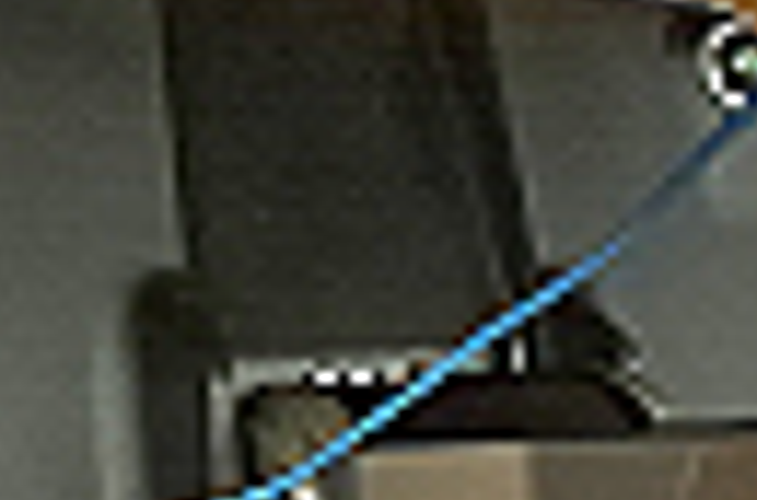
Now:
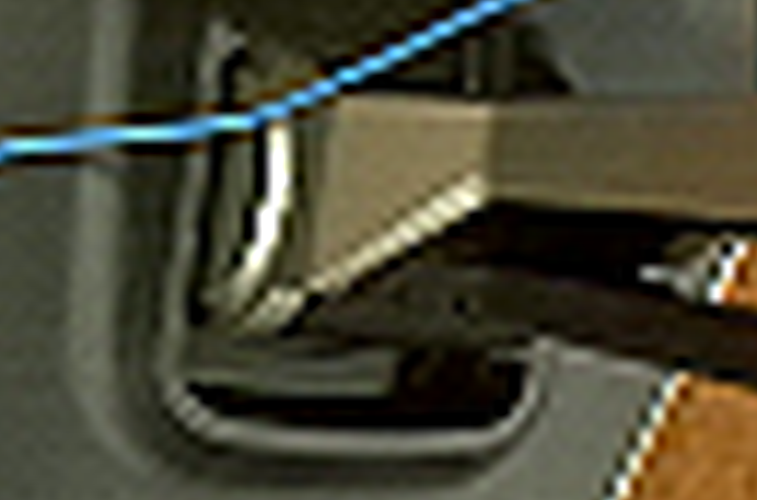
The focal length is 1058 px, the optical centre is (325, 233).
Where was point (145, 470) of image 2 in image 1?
out of view
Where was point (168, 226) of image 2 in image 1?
out of view
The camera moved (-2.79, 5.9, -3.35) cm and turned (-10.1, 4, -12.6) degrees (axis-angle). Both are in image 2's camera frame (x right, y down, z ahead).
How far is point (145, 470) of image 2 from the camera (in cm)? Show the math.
Same point in image 1: out of view, so can't triangulate
Depth by eye ≈ 45.6 cm
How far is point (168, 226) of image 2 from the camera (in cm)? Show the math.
Same point in image 1: out of view, so can't triangulate
Depth by eye ≈ 44.3 cm
